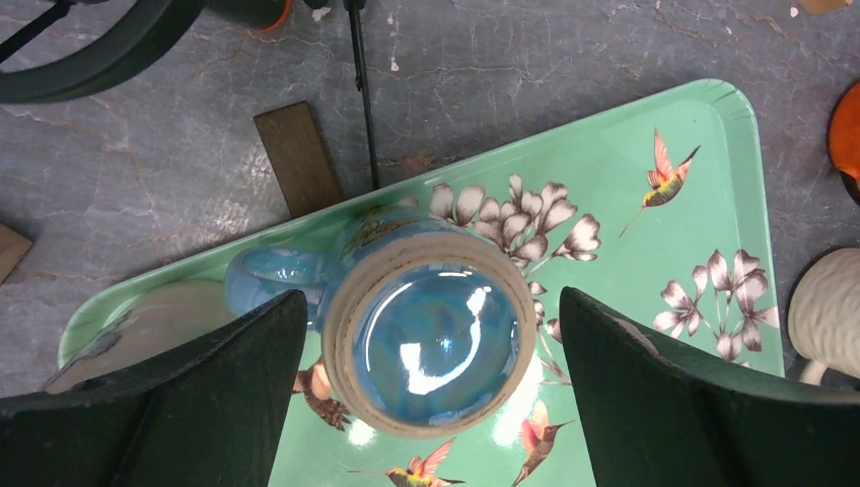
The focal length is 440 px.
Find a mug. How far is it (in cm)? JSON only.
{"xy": [416, 291], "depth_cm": 15.6}
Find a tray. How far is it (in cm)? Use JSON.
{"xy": [688, 263], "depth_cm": 32.2}
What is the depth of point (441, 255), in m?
0.156
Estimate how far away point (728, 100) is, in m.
0.292
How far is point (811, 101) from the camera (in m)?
0.325
